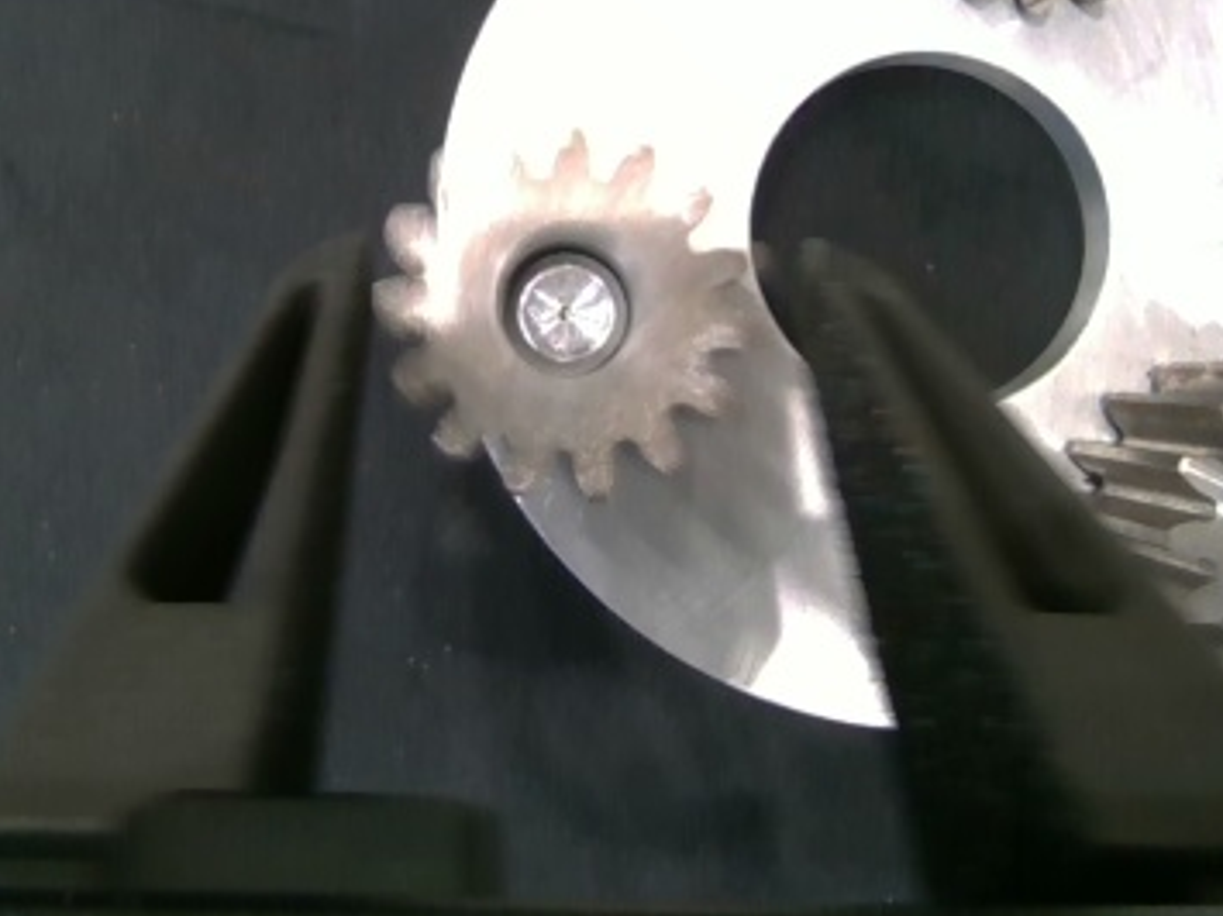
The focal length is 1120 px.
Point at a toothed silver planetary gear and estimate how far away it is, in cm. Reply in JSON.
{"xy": [570, 318], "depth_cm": 12.5}
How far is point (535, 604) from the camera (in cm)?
16.3
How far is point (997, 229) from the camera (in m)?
0.164
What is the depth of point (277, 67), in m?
0.167
